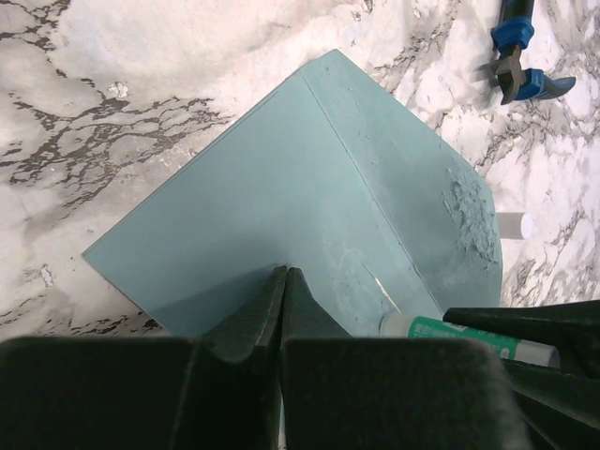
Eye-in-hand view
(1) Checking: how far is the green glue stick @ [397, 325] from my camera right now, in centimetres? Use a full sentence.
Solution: The camera sees the green glue stick at a depth of 18.7 cm.
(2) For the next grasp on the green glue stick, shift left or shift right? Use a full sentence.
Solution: With the gripper as reference, the green glue stick sits to the right.
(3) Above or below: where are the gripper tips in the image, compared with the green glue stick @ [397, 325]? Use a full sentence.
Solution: The gripper tips appear above the green glue stick @ [397, 325] in the image.
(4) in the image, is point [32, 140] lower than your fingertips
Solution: No.
